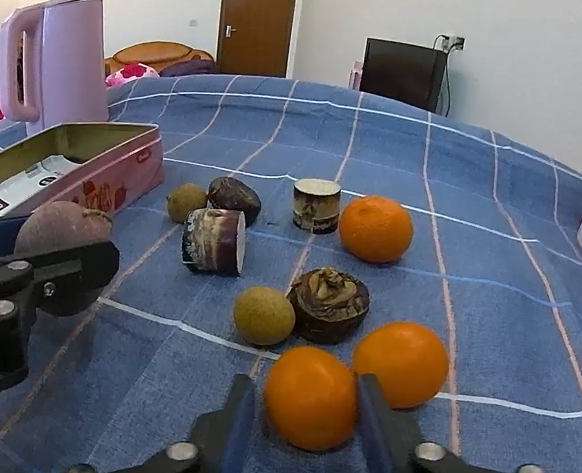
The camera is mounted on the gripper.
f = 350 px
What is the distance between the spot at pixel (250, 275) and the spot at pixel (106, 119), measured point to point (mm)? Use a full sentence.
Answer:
distance from the spot at pixel (250, 275) to the spot at pixel (106, 119) is roughly 436 mm
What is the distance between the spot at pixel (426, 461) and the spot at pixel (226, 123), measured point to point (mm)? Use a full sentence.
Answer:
distance from the spot at pixel (426, 461) to the spot at pixel (226, 123) is roughly 425 mm
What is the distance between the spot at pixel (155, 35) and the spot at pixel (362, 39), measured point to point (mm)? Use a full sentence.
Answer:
distance from the spot at pixel (155, 35) to the spot at pixel (362, 39) is roughly 2505 mm
